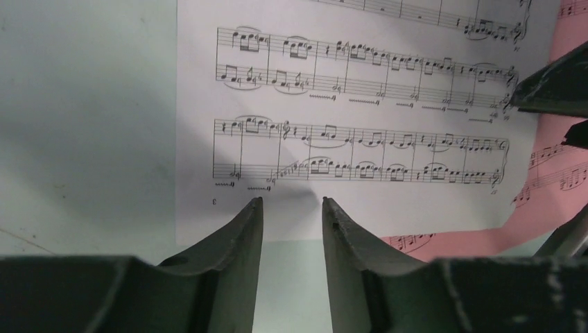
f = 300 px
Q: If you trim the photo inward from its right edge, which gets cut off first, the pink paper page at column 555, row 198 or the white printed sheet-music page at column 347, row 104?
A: the pink paper page
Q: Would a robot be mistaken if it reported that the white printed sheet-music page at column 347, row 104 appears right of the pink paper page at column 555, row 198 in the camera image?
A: yes
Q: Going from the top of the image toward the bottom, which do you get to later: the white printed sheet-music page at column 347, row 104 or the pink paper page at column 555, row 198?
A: the pink paper page
